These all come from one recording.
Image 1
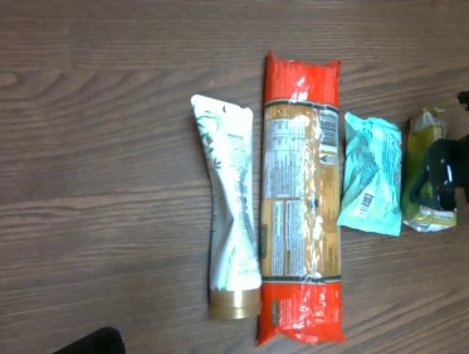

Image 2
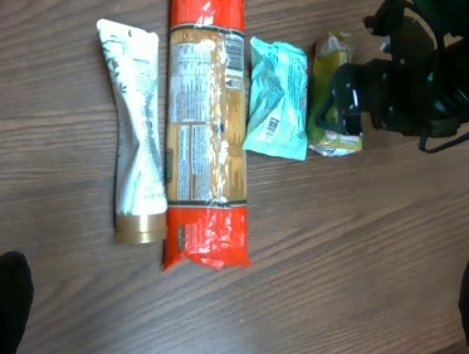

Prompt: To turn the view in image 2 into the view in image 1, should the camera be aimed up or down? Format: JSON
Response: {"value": "up"}

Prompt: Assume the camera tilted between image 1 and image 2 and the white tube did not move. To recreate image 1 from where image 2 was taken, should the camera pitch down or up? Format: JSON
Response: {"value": "up"}

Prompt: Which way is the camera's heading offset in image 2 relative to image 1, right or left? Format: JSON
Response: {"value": "right"}

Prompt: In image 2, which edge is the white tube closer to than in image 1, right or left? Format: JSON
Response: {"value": "left"}

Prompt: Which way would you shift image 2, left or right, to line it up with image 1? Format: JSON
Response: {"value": "right"}

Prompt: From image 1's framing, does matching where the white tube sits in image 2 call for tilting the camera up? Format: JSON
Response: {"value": "no"}

